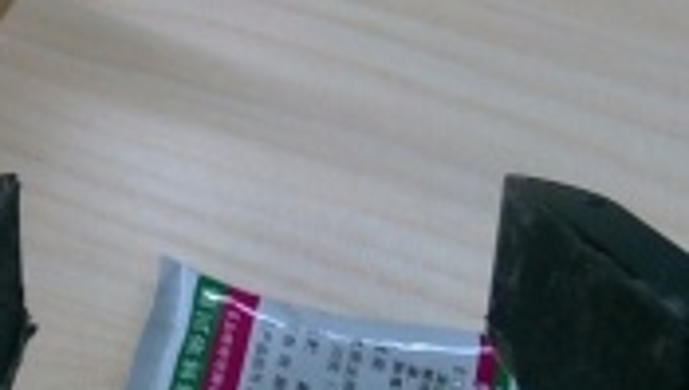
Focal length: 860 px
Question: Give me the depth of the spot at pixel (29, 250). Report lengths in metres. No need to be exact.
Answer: 0.18 metres

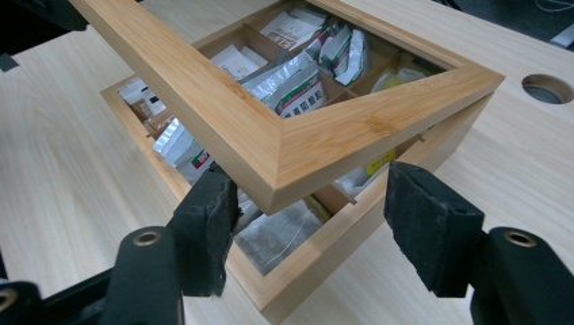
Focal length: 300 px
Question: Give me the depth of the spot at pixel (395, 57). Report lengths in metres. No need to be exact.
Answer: 0.25 metres

